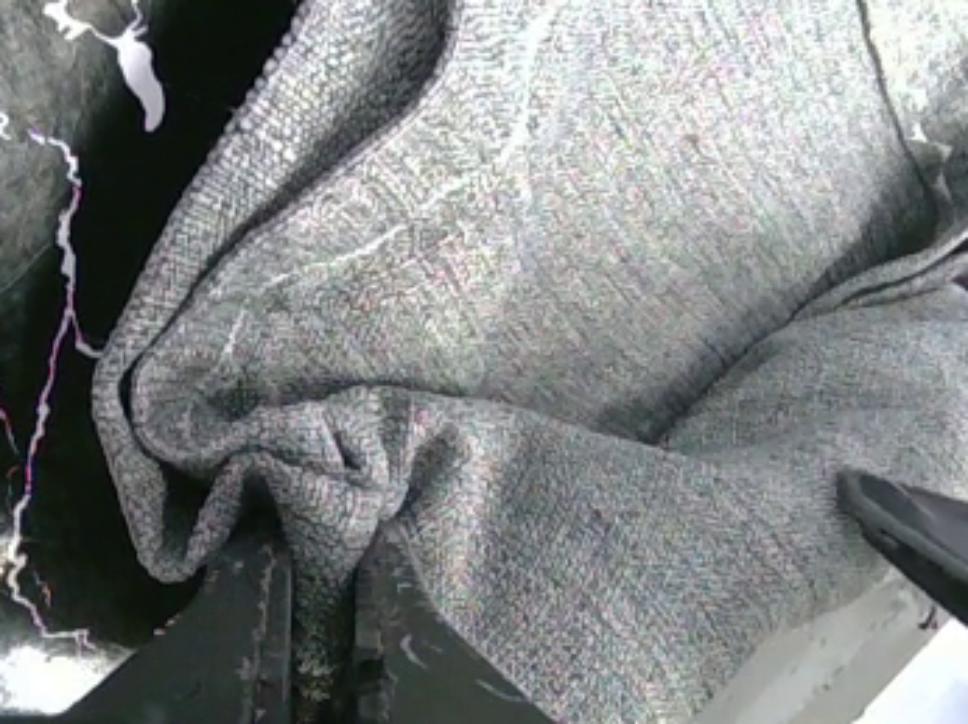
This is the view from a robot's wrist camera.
Lateral offset direction of the large dark charcoal-grey cloth napkin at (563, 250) relative to the TCP: left or right? Answer: right
The large dark charcoal-grey cloth napkin — how far ahead of the fingertips along the approach axis, in m? Digits only. Answer: 0.05
